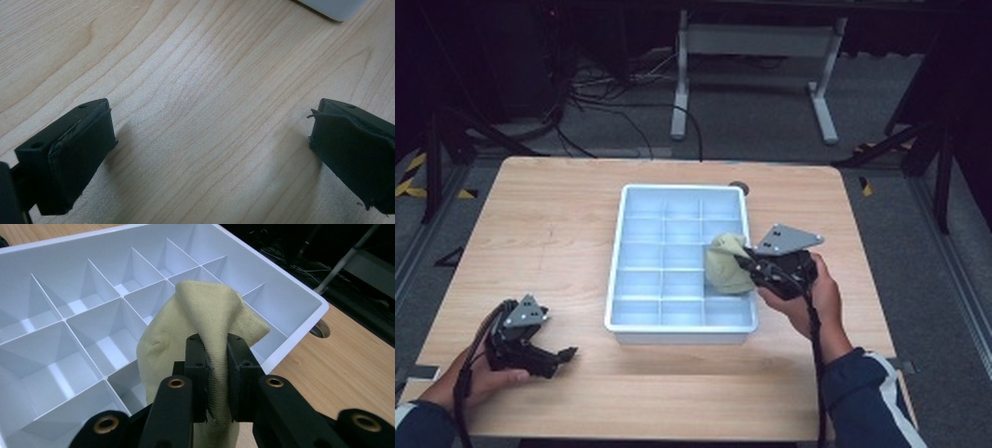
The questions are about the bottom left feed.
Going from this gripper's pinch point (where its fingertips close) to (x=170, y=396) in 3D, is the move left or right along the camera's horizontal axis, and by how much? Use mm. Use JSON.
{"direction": "left", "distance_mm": 16}

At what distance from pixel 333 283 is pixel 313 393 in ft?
5.870

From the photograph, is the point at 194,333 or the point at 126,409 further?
the point at 126,409

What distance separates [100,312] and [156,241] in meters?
0.146

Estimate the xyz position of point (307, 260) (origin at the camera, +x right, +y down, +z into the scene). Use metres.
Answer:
(0.985, -0.680, 1.805)

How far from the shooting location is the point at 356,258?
1281 millimetres

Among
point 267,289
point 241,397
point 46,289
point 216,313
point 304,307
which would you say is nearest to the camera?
point 241,397

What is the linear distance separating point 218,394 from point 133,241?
25.2 cm

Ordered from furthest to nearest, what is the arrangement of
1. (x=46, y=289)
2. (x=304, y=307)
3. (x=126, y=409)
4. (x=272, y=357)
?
1. (x=304, y=307)
2. (x=46, y=289)
3. (x=272, y=357)
4. (x=126, y=409)

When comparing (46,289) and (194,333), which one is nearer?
(194,333)

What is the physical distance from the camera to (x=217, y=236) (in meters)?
0.305

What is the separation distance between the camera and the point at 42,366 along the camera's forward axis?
20.3 centimetres

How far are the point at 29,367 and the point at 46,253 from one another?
11.5 cm

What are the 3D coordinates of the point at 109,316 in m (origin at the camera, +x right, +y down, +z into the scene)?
(-0.096, -0.021, 0.221)

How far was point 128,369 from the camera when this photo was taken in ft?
0.572

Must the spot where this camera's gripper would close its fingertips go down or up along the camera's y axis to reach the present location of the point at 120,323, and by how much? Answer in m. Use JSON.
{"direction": "up", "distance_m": 0.021}

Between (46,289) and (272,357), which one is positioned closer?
(272,357)

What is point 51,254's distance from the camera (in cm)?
20.9

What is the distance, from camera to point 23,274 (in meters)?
0.203

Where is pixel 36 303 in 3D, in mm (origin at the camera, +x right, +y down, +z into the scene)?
(-184, -37, 230)

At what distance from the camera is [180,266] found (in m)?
0.308

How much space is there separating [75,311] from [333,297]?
1.816 meters

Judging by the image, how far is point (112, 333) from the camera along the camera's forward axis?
244 millimetres

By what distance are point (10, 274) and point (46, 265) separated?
0.031 meters

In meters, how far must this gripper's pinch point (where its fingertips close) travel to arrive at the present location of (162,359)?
0.030

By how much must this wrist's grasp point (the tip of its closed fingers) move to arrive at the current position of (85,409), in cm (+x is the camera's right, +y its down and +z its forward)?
(-10.4, 5.6, 6.0)

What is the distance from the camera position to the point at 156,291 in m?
0.246
